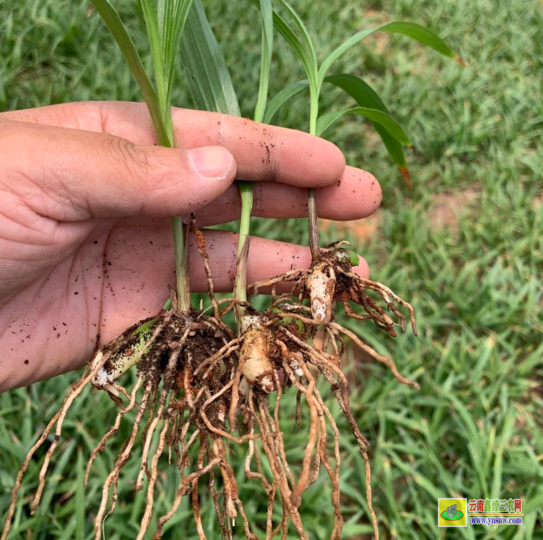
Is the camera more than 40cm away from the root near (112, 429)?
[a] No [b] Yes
a
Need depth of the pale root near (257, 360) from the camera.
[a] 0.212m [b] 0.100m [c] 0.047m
a
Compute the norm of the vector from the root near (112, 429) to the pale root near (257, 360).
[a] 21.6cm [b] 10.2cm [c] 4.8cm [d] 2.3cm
c
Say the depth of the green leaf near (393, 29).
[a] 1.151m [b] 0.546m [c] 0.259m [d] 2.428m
c
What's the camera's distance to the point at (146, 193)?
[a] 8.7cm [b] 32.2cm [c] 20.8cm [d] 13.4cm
c
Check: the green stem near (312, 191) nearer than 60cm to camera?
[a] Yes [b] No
a
